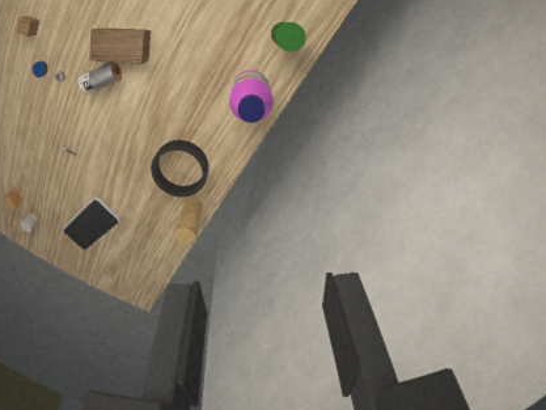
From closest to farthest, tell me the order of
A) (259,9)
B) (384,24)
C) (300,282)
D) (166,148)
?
1. (259,9)
2. (166,148)
3. (300,282)
4. (384,24)

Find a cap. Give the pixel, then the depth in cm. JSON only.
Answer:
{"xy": [39, 68], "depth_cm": 35.9}

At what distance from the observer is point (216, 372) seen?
24.53 inches

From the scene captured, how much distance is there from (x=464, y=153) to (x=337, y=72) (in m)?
0.572

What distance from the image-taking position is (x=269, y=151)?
3.425ft

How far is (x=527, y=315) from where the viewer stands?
0.610 ft

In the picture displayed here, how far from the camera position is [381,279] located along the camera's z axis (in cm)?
36.3

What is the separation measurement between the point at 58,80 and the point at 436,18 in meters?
0.674

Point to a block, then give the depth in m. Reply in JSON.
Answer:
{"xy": [119, 45], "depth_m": 0.342}

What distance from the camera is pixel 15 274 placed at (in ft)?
5.339

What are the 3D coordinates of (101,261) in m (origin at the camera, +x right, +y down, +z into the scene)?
(-0.370, 0.132, 0.600)

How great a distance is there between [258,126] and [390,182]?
0.704 feet

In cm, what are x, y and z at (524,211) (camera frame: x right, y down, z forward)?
(23.4, 1.4, 22.4)

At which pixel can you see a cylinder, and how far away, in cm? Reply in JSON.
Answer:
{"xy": [288, 36], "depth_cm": 31.4}

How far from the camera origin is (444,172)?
0.339m

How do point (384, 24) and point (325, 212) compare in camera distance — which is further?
point (384, 24)

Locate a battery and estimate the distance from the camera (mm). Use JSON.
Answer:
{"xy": [100, 77], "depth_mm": 364}

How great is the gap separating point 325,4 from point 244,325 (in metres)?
0.607

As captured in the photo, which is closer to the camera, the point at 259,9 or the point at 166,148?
the point at 259,9

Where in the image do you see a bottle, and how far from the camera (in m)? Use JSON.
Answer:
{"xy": [250, 97], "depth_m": 0.320}

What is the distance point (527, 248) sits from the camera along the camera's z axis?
0.688 ft

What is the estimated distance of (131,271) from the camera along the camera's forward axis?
61.9 cm
